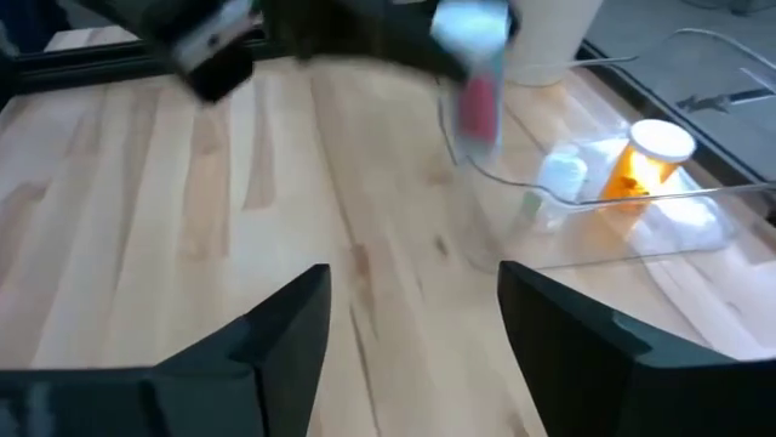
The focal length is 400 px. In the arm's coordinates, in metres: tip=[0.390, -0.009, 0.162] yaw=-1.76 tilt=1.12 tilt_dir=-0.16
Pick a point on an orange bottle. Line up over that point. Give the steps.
Orange bottle: at (642, 158)
Spot straight below the gripper: below the picture
Error right in the picture ~ 0.184 m
Error up in the picture ~ 0.185 m
Picture right, in the arm's axes = (cos(yaw), sin(yaw)) = (cos(-1.76), sin(-1.76)) = (-0.188, -0.982)
Picture up, in the arm's axes = (-sin(yaw), cos(yaw)) = (0.982, -0.188)
Move = error right * picture right + error up * picture up = 0.184 * (-0.188, -0.982) + 0.185 * (0.982, -0.188) = (0.147, -0.215) m
Target = tip + move = (0.390, -0.009) + (0.147, -0.215) = (0.537, -0.224) m
Length of the move = sqrt(0.147**2 + (-0.215)**2) = 0.260 m
Already lined up (within 0.02 m)? 0.260 >= 0.02, so no
